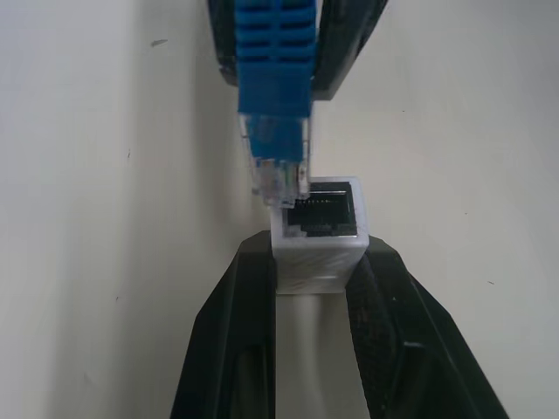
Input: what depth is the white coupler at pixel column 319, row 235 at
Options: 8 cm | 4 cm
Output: 8 cm
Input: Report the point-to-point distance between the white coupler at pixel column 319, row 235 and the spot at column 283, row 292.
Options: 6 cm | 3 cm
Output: 3 cm
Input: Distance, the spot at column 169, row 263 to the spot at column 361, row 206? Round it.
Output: 6 cm
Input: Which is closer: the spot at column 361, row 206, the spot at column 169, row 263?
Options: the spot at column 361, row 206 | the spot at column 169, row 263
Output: the spot at column 361, row 206
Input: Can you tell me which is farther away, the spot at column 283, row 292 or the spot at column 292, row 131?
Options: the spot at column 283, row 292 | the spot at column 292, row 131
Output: the spot at column 283, row 292
